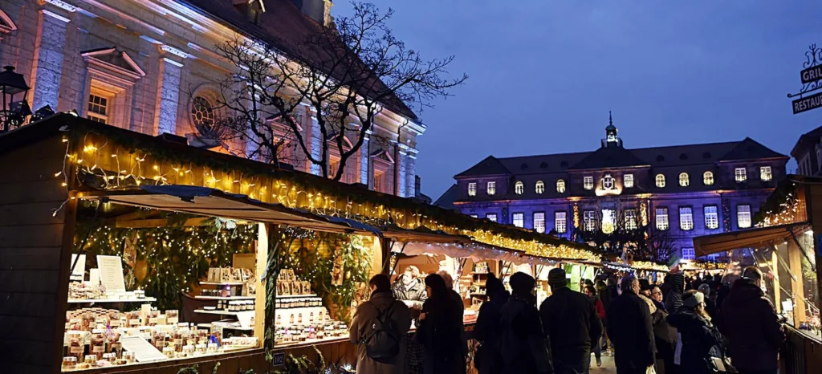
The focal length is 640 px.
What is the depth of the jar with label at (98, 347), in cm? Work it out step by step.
Edges: (98, 333), (97, 359)
Physical size ~ 25.7 cm
Size in pixels = sqrt((98 - 97)**2 + (359 - 333)**2) = 26 px
Distance from the camera = focal length * physical size / size in pixels = 640 * 25.7 / 26 = 632.6 cm
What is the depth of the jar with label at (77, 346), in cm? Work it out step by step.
Edges: (79, 334), (77, 362)
Physical size ~ 26.4 cm
Size in pixels = sqrt((79 - 77)**2 + (362 - 334)**2) = 28 px
Distance from the camera = focal length * physical size / size in pixels = 640 * 26.4 / 28 = 603.4 cm
